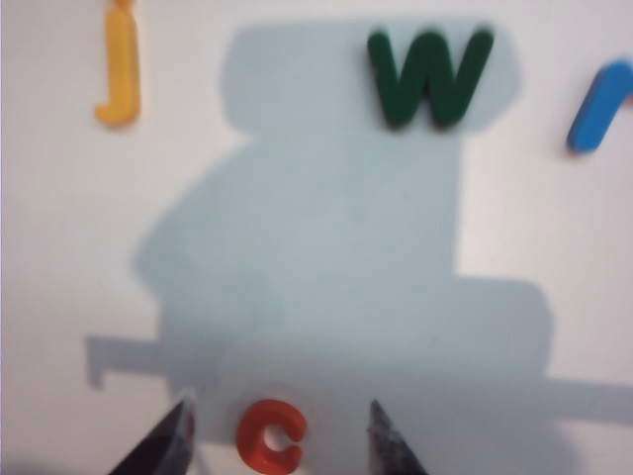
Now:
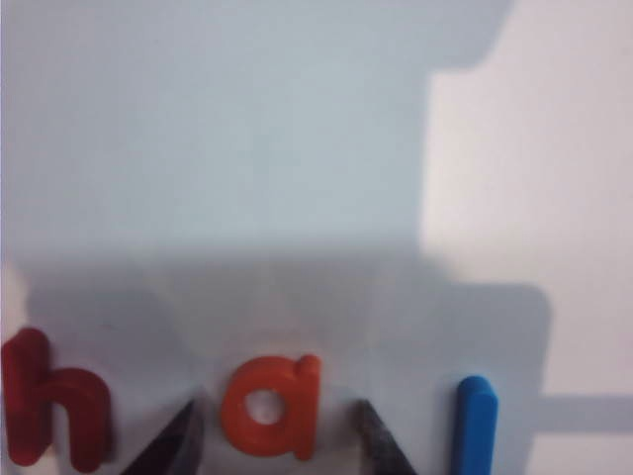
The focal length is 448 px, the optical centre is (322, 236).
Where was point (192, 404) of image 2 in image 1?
on the gripper
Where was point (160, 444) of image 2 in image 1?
on the gripper
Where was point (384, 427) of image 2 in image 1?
on the gripper
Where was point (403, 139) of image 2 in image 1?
out of view
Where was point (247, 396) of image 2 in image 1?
moved
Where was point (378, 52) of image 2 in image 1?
out of view
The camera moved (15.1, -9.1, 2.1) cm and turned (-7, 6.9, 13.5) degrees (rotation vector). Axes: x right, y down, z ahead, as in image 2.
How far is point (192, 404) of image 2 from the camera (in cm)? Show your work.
Match in image 1: it moves with the camera, so can't triangulate
Depth by eye ≈ 9.1 cm
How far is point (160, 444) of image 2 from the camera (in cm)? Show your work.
Match in image 1: it moves with the camera, so can't triangulate
Depth by eye ≈ 8.0 cm
